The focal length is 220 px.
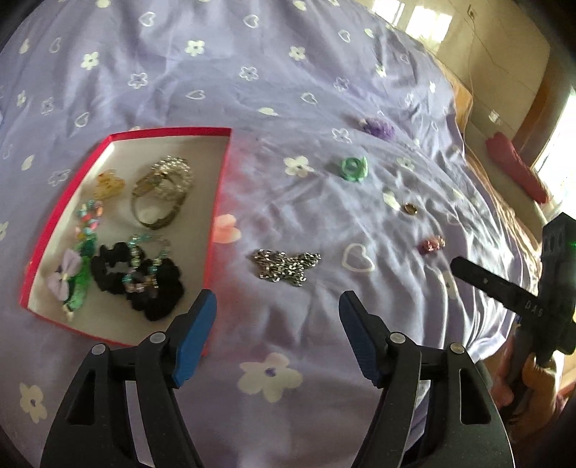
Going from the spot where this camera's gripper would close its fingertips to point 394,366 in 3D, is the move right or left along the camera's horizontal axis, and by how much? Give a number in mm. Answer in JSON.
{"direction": "right", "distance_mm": 40}

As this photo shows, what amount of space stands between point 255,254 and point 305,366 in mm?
109

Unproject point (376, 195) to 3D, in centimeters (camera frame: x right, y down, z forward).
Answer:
(14.3, -6.0, 29.7)

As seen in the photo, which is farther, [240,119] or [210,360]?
[240,119]

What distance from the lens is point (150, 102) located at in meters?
0.315

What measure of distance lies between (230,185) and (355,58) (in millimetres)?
512

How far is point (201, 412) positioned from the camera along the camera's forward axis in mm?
100

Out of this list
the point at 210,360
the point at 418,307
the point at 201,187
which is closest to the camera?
the point at 210,360

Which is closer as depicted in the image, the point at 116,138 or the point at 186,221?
the point at 186,221

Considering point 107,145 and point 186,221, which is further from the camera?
point 107,145

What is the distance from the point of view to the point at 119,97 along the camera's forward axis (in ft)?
0.944

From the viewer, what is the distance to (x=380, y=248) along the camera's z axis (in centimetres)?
23.9

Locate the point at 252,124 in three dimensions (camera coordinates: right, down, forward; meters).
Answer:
(-0.041, -0.182, 0.327)

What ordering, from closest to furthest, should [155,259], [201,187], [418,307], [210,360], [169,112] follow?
[210,360] < [155,259] < [418,307] < [201,187] < [169,112]

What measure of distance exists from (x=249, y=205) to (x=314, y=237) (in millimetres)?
79

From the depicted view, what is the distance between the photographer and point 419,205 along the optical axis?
0.311m

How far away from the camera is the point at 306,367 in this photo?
5.49 inches

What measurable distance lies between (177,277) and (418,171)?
452mm

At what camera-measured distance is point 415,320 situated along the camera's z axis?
18.0 cm

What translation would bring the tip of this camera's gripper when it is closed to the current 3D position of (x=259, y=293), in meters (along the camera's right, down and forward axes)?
(-0.015, 0.012, 0.051)

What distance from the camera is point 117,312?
0.148 meters

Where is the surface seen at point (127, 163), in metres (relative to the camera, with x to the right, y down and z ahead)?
(-0.214, -0.105, 0.252)

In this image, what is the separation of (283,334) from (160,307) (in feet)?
0.328

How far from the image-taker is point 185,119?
1.020 ft

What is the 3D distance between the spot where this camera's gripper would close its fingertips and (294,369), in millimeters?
58

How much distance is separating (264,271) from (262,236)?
4.0 centimetres

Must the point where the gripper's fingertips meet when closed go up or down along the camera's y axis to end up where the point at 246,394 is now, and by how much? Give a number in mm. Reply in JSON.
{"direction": "down", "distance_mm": 63}
